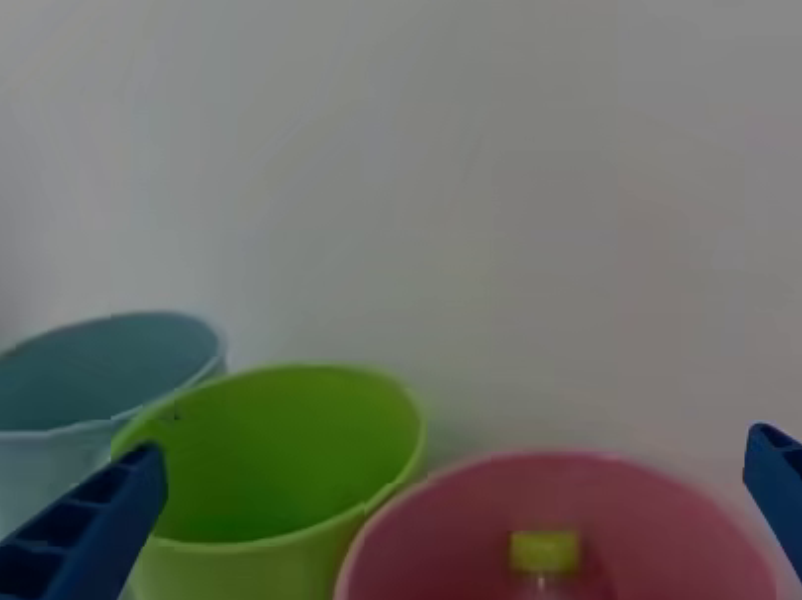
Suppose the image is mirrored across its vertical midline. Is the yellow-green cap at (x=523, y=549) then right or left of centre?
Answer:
left
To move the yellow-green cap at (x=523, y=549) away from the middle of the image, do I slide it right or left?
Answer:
right
